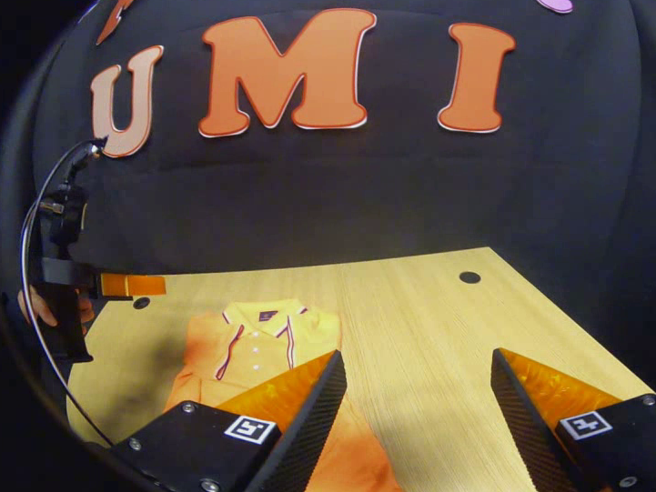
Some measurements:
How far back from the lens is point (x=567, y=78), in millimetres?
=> About 401 millimetres.
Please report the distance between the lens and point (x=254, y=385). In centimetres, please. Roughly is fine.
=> 40 centimetres from the camera.
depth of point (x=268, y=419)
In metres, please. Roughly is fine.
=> Point (x=268, y=419) sits about 0.09 metres away.
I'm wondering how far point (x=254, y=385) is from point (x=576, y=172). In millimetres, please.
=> It's about 845 millimetres.
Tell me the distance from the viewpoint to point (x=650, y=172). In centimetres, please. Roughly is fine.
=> Estimated at 30 centimetres.
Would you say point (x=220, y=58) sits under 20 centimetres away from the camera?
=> Nope.
